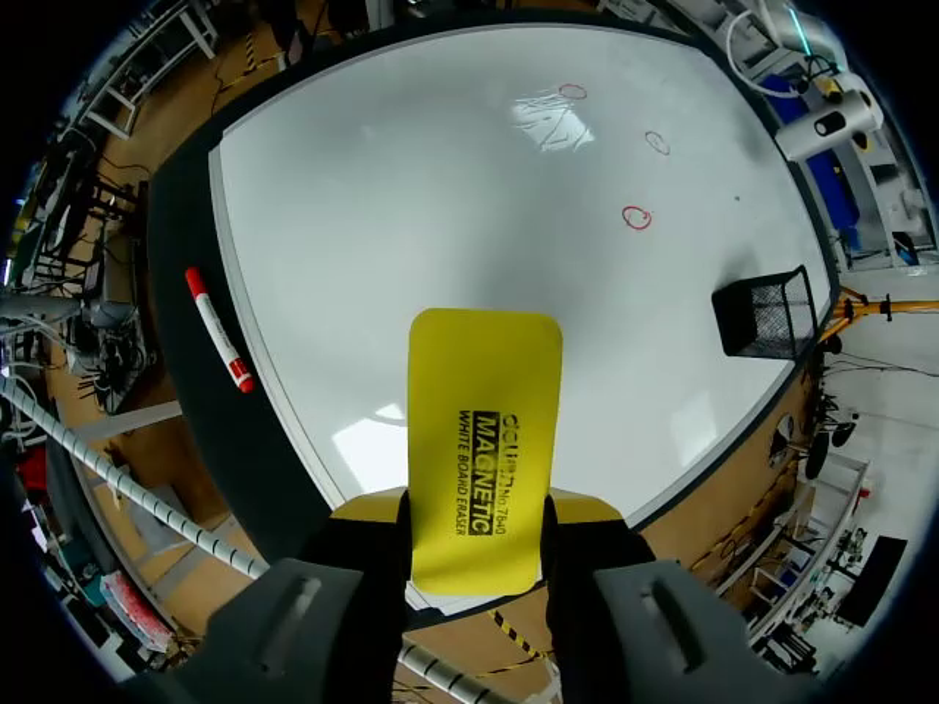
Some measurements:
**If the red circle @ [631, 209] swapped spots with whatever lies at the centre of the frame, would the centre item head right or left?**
Right

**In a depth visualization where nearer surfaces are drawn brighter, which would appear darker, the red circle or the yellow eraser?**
The red circle

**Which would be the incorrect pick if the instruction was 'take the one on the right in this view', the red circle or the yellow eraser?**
The yellow eraser

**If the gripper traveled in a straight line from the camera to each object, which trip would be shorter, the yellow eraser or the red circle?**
The yellow eraser

